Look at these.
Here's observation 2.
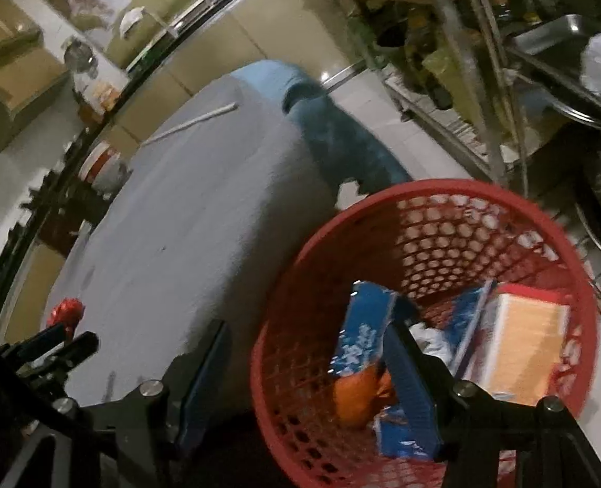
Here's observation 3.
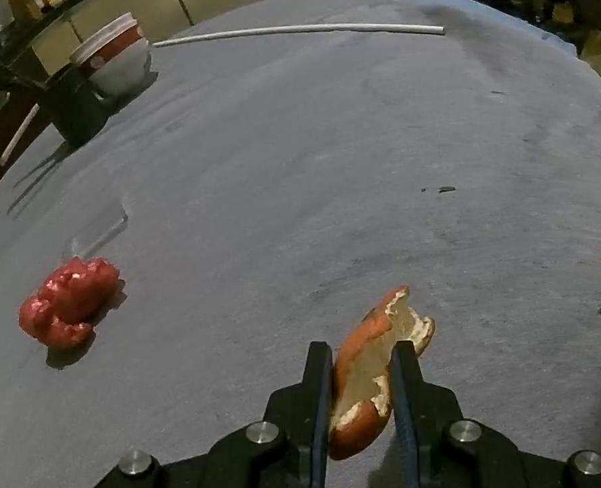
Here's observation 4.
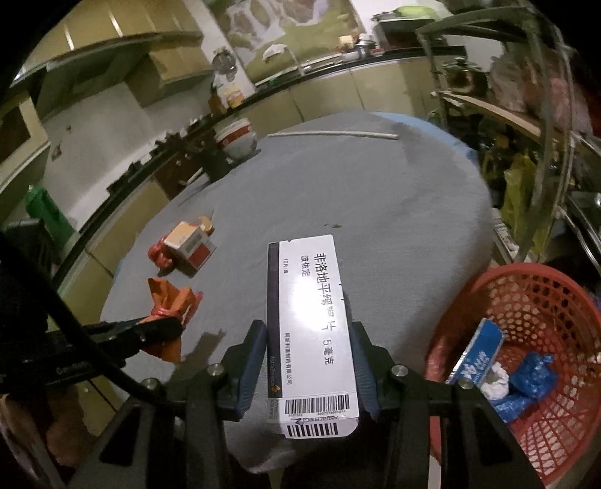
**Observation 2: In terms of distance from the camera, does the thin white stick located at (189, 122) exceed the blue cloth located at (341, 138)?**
Yes.

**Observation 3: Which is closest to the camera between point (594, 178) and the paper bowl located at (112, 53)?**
Point (594, 178).

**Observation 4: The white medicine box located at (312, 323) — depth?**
Approximately 4.5 in.

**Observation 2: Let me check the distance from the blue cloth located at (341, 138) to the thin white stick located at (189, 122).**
Approximately 14.9 in.

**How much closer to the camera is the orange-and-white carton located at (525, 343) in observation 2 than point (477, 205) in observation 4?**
1.5 in.

